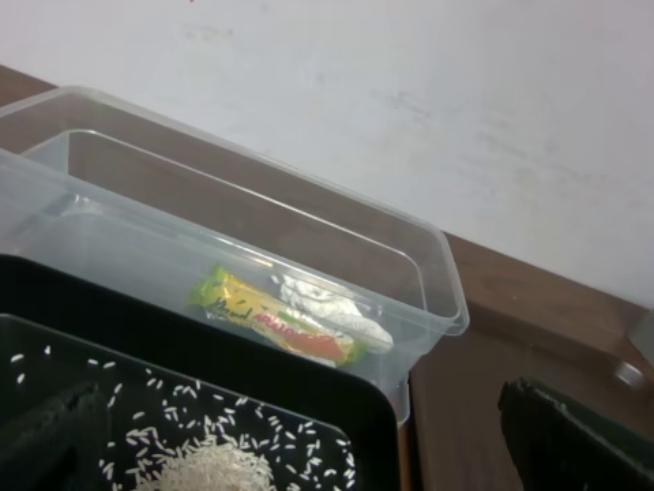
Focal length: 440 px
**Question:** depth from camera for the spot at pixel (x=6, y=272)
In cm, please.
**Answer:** 24.7 cm.

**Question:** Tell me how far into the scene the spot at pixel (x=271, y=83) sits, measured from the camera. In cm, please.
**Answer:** 54.6 cm.

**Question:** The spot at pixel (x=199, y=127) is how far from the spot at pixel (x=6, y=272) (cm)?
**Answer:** 37.1 cm.

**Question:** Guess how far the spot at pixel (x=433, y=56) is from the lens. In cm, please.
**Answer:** 52.5 cm.

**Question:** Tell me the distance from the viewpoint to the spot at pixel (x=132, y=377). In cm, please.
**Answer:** 26.1 cm.

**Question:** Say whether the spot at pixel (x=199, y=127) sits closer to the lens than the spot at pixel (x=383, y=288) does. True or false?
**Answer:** False.

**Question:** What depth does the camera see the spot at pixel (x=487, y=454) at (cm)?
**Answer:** 32.5 cm.

